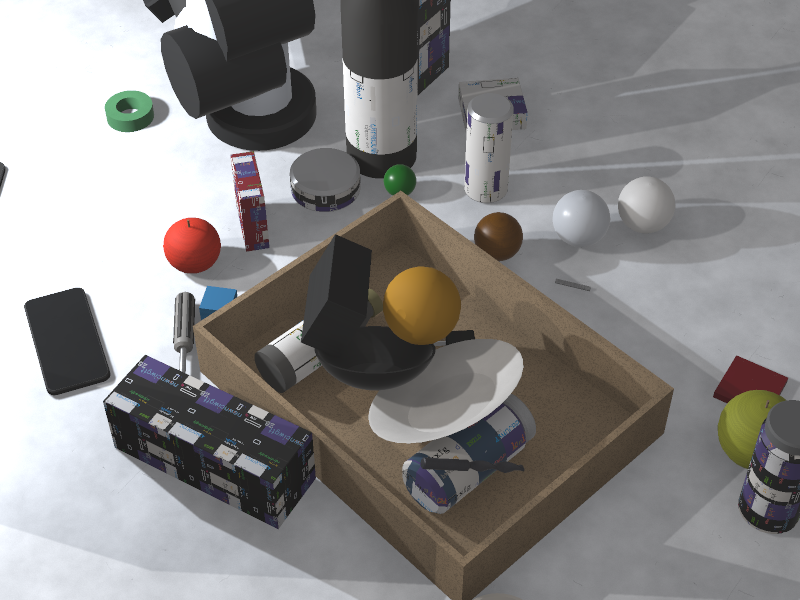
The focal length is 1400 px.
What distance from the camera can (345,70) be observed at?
1637 millimetres

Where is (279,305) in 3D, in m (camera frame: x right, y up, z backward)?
(-0.133, -0.006, -1.545)

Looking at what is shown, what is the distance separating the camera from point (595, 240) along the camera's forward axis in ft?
5.308

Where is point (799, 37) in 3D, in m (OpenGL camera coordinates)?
(0.547, 0.359, -1.917)

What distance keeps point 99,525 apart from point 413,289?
392 millimetres

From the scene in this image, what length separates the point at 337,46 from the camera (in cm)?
190.6

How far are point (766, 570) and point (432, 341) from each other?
399 millimetres

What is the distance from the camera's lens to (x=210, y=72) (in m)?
1.650

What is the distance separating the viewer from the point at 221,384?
1493mm

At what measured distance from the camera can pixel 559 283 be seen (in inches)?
63.18

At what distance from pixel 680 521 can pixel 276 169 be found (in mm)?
674

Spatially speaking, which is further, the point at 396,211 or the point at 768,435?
the point at 396,211

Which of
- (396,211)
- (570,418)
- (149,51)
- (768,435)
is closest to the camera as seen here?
(768,435)

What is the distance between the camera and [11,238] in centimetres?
166.0

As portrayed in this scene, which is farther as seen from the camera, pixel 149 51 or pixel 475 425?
pixel 149 51

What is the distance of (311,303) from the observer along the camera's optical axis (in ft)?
4.787

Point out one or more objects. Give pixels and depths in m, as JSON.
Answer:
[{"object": "plate", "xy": [448, 392], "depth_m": 1.445}, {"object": "box", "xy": [211, 440], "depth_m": 1.361}]

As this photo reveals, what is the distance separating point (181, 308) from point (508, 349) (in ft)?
1.231
